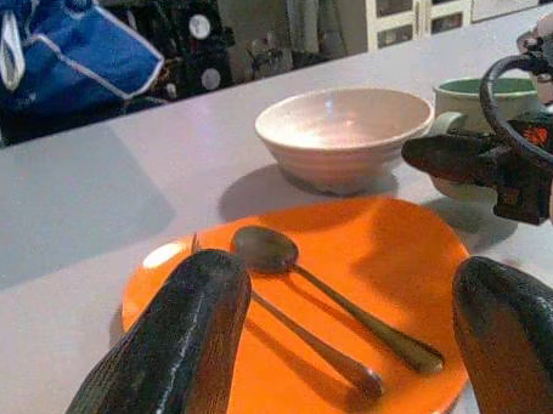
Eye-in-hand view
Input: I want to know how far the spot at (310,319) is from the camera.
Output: approximately 29.6 cm
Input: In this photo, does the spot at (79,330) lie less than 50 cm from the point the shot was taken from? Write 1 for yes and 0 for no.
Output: 1
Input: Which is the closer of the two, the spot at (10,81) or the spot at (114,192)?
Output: the spot at (114,192)
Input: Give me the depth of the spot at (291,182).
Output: approximately 47.4 cm
